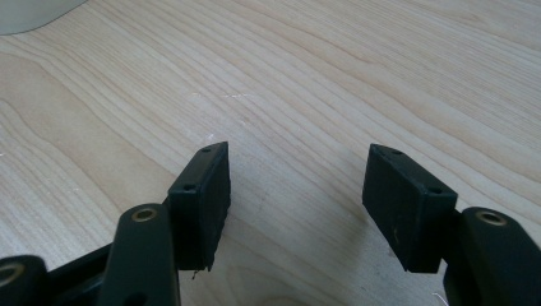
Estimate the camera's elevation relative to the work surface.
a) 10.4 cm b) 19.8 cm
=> a
